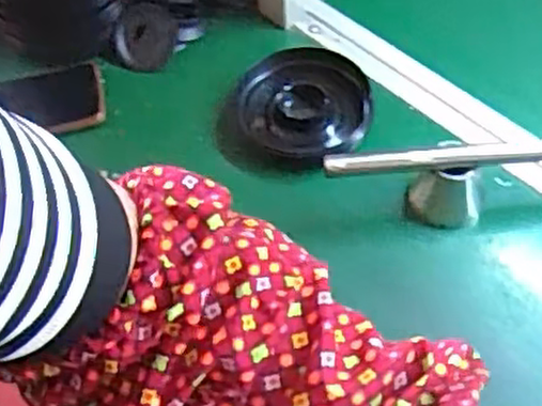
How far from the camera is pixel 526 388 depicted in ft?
1.836

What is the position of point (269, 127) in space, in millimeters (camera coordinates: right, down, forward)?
(-1, -68, 695)

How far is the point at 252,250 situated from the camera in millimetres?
366

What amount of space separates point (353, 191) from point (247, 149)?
10.4 cm

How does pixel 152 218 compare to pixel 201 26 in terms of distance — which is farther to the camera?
pixel 201 26

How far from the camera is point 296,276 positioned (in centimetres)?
37.4

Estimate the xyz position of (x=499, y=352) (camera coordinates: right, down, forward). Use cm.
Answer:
(17.0, 11.1, 57.3)

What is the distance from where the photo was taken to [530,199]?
640 millimetres

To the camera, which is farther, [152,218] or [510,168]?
[510,168]

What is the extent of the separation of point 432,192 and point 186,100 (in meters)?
0.247

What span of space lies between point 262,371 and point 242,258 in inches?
2.08

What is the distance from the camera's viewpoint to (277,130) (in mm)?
692

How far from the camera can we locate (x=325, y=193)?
0.649 m

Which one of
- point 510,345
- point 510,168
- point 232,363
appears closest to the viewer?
point 232,363

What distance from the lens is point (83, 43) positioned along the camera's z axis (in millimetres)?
738

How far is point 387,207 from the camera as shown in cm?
63.9

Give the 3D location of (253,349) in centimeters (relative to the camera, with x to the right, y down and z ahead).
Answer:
(-0.8, 6.5, 34.3)

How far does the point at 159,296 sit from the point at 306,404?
0.079 meters

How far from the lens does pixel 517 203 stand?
0.642 m

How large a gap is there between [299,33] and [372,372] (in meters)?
0.485

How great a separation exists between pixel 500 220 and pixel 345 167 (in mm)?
146

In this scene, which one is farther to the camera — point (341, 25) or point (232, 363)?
point (341, 25)

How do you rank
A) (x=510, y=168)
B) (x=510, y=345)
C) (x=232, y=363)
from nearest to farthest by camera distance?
(x=232, y=363)
(x=510, y=345)
(x=510, y=168)
